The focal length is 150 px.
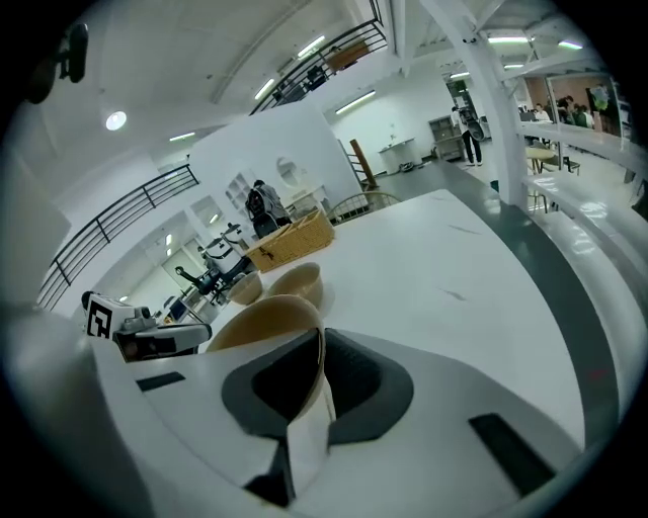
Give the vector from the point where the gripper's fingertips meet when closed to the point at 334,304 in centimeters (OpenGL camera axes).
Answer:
(2.4, -2.3, -13.0)

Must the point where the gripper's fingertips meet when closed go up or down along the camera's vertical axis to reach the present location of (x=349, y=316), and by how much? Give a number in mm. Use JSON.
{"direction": "down", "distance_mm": 30}

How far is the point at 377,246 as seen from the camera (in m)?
0.309

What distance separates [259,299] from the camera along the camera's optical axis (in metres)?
0.383

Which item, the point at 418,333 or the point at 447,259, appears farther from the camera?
the point at 447,259

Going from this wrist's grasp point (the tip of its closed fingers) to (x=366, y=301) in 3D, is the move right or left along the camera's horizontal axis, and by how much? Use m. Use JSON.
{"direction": "right", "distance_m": 0.067}

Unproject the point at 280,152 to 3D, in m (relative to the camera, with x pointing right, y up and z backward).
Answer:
(-0.793, 1.936, -2.463)

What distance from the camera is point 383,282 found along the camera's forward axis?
22.0 cm

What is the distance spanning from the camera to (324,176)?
2.516 meters

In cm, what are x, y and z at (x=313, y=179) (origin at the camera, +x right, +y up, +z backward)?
(-18.9, 140.3, -261.1)

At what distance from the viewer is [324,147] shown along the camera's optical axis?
2.217 m

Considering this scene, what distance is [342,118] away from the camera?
3705 mm

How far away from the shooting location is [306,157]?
240.1cm

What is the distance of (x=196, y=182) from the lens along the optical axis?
146.73 inches

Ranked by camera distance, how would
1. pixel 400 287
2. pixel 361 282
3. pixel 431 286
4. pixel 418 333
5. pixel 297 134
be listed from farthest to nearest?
pixel 297 134, pixel 361 282, pixel 400 287, pixel 431 286, pixel 418 333

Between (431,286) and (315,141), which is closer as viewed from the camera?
(431,286)

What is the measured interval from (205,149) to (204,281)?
3.355 metres

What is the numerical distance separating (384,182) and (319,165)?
207.8cm

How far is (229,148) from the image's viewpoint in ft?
8.745

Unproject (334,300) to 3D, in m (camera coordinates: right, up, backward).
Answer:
(0.018, -0.073, -0.242)

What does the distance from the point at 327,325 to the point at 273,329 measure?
8.8cm

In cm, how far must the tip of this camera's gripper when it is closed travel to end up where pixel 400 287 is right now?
14.3

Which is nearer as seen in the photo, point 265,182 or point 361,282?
point 361,282

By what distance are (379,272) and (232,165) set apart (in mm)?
4077

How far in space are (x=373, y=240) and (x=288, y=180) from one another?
2.959m

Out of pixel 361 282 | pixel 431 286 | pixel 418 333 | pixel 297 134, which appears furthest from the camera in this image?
pixel 297 134

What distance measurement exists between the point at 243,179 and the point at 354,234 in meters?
3.518
